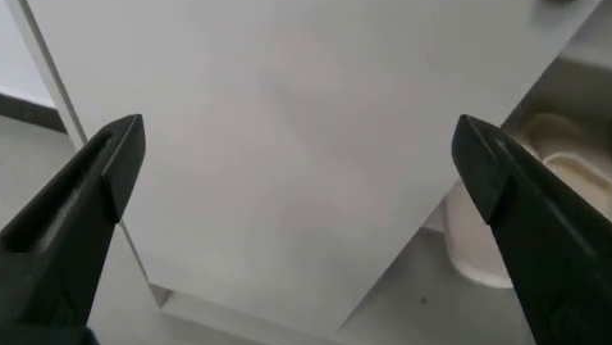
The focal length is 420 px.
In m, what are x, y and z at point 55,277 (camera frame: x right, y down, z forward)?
(-0.044, 0.018, 0.071)

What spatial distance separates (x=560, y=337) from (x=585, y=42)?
24.7 cm

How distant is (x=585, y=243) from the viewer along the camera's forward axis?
82 mm

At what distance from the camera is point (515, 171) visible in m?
0.10

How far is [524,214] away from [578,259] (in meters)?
0.02

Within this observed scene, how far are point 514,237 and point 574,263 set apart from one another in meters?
0.02

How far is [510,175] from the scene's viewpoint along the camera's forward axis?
101 millimetres

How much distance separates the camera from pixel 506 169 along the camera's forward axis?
4.04 inches

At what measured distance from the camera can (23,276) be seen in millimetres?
65

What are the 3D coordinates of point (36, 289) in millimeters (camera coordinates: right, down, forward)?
(-43, 19, 64)

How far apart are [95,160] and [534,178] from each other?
10.0 centimetres

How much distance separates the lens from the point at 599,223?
85 mm

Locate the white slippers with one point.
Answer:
[558, 169]

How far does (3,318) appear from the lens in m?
0.06

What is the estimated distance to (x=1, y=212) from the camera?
26.30 inches

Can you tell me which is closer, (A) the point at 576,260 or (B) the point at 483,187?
(A) the point at 576,260
